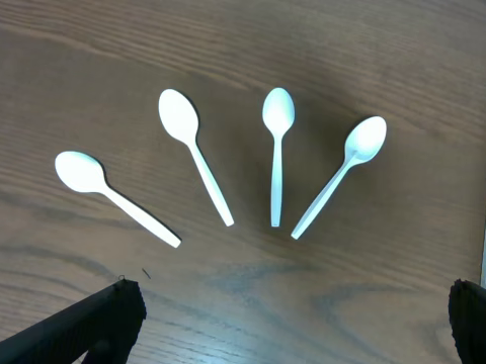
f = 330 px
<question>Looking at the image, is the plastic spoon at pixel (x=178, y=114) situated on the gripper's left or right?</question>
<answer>Left.</answer>
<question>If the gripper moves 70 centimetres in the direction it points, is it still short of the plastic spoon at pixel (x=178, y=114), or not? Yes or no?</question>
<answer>No.</answer>
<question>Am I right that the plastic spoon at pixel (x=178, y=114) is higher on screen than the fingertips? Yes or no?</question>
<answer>Yes.</answer>
